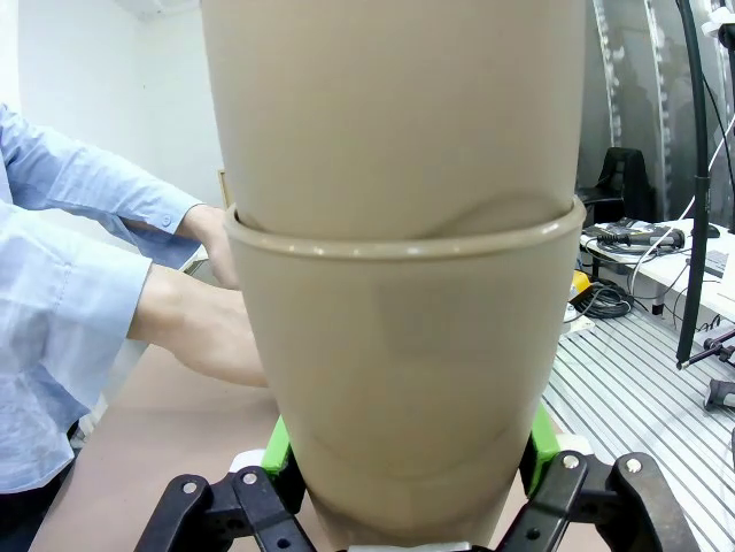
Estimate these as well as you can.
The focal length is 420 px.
For the surface at (100, 92) and the surface at (462, 453), whose distance to the camera is larger?

The surface at (100, 92) is further.

Figure out whether the surface at (458, 462) or the surface at (107, 68) is nearer the camera.

Should be the surface at (458, 462).

How do the surface at (170, 38) and the surface at (691, 255) compare, which is closer to the camera?

Going with the surface at (691, 255).

What is the true 3D distance from the surface at (100, 92) to the surface at (462, 453)? (Unit: centimetres) A rough figure will do.

It's about 289 cm.

